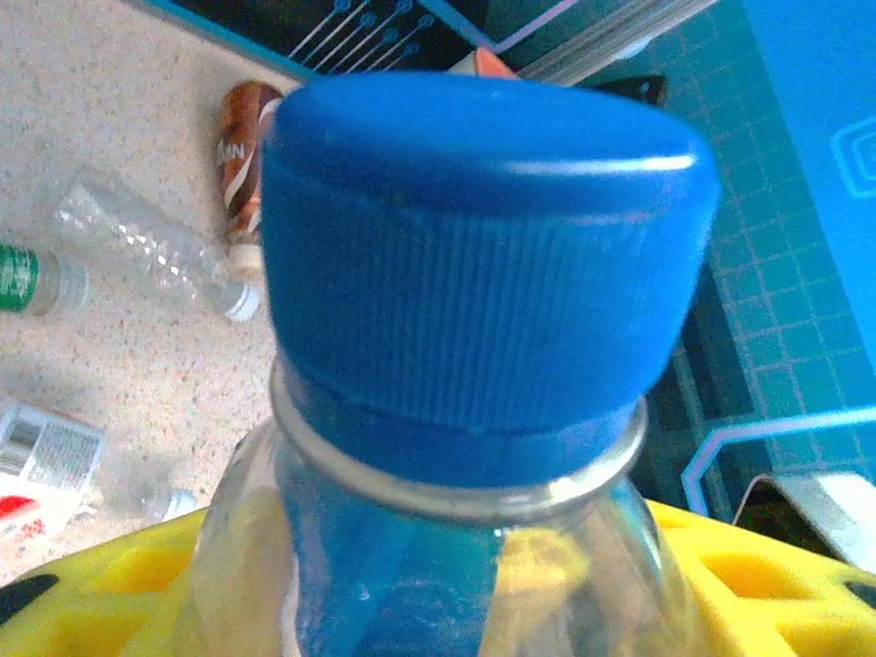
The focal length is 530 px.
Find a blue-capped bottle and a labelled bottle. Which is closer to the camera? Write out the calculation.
Blue-capped bottle: pixel (485, 245), depth ≈ 4.8 cm
Labelled bottle: pixel (41, 284), depth ≈ 30.8 cm
Compare the depths: 4.8 < 30.8
Answer: blue-capped bottle
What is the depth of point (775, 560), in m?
0.07
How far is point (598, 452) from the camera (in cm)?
6.3
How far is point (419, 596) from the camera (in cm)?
5.8
